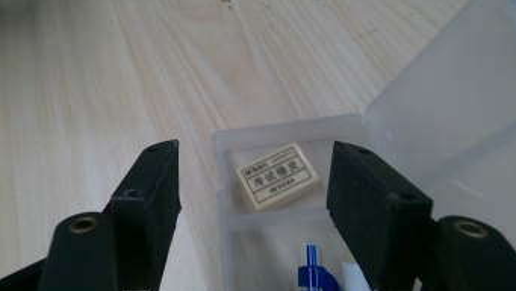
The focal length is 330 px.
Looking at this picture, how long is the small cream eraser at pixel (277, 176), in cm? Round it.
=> 3
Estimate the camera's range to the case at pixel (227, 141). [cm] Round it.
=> 17
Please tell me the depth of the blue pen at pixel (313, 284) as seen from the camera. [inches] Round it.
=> 5
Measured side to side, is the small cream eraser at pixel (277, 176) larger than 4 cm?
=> no
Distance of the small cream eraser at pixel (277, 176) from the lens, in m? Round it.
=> 0.15
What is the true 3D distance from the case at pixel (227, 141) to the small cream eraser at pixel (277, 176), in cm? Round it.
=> 4
